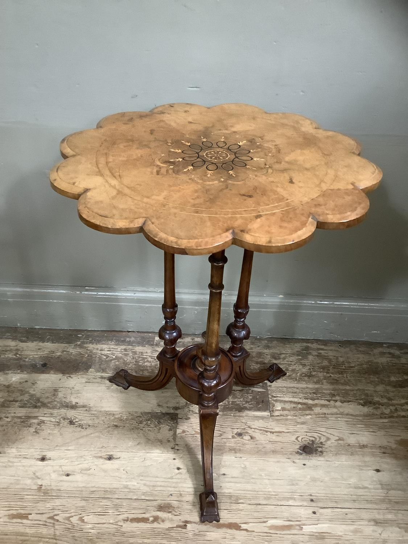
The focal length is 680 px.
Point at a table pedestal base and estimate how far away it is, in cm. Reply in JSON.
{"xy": [204, 363], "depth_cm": 122.9}
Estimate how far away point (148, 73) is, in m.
1.326
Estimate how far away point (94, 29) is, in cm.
128.9
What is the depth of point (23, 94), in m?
1.350
